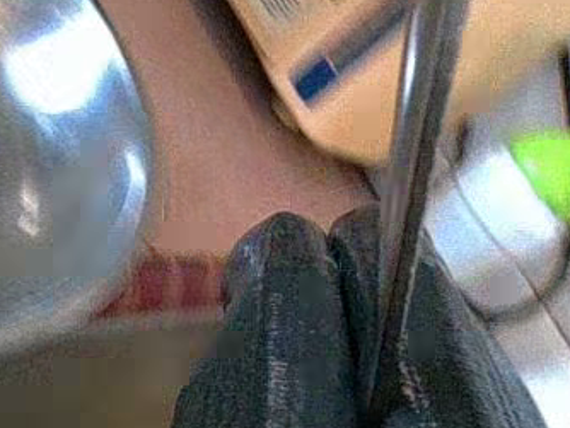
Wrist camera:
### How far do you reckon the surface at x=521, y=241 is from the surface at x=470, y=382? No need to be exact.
~28 cm

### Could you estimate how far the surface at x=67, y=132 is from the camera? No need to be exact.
~19 cm

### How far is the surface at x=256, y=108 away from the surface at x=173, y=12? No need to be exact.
~6 cm

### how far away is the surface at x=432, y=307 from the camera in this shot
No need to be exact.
~7 cm

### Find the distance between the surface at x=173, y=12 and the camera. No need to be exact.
~33 cm

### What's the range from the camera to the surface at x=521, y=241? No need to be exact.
~33 cm

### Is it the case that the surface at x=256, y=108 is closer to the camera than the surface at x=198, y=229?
nope

